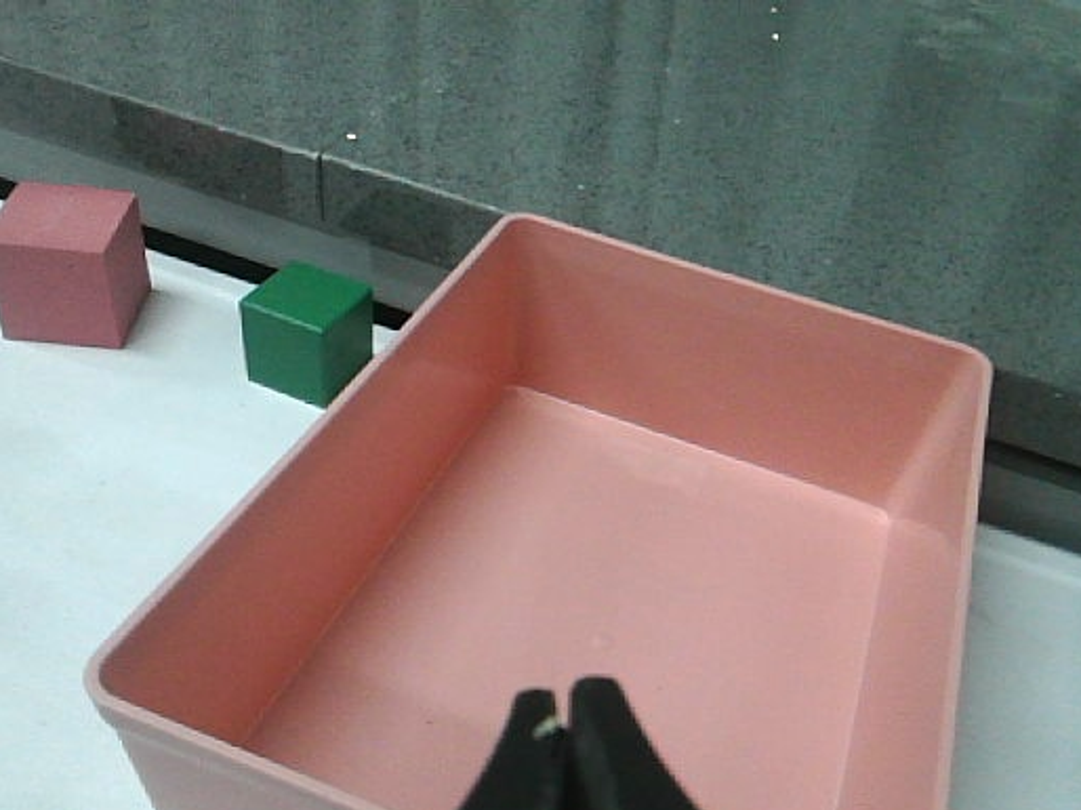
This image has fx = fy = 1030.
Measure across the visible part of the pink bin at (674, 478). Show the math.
Physical size ≈ 25.0 cm
Opposite edges: (203, 546), (961, 633)
Size in the image = √((961 − 203)² + (633 − 546)²) = 763 px
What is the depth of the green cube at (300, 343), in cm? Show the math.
Physical size ≈ 6.6 cm
Opposite edges: (284, 392), (325, 270)
Size in the image = √((325 − 284)² + (392 − 270)²) = 129 px
Depth = focal length × physical size / size in the image = 1030 × 6.6 / 129 = 52.7 cm
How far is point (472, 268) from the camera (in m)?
0.467
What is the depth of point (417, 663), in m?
0.419
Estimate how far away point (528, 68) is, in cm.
65.6
